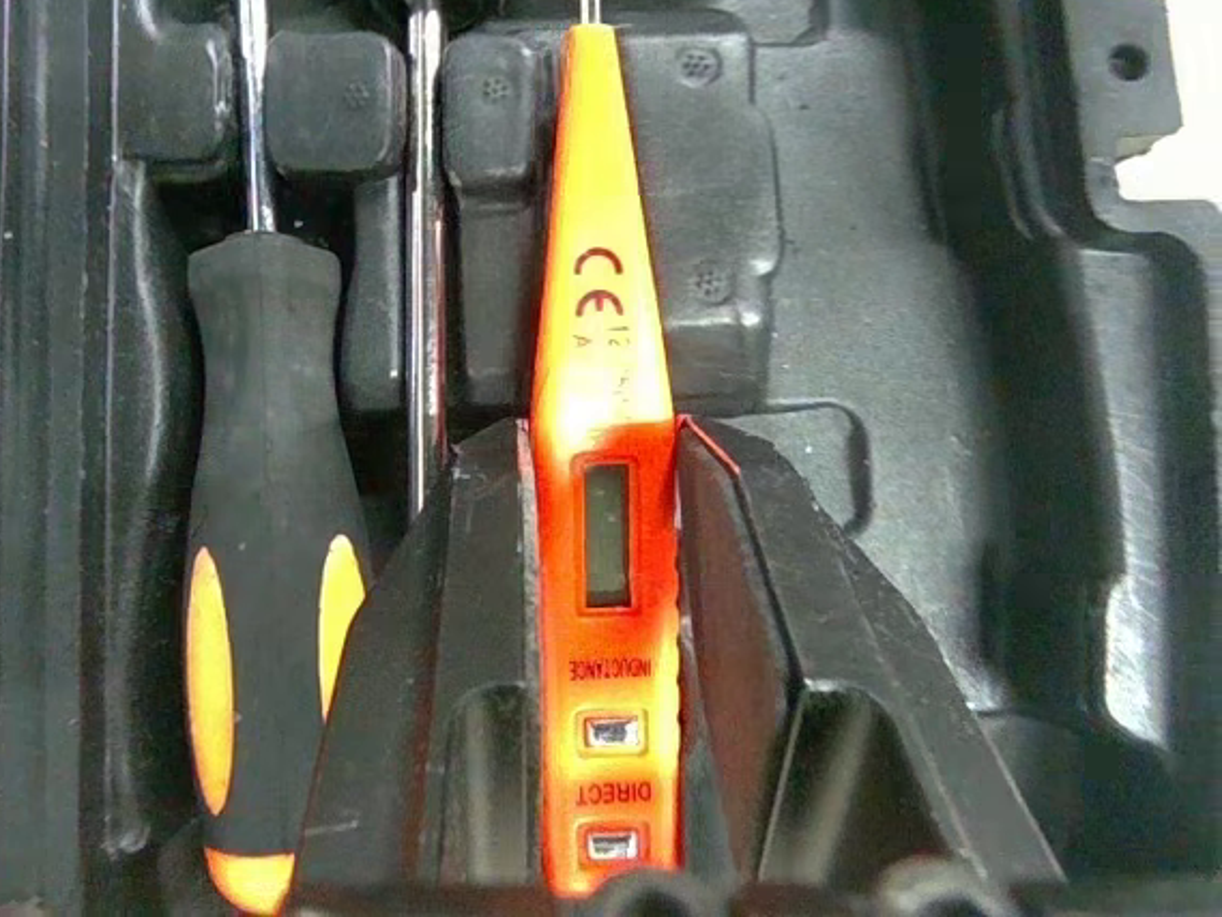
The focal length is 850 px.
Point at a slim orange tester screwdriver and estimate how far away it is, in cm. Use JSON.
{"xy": [602, 209], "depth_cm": 9.6}
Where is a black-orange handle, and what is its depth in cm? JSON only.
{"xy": [271, 595], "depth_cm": 9.6}
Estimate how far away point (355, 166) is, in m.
0.107
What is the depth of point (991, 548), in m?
0.119
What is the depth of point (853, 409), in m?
0.122
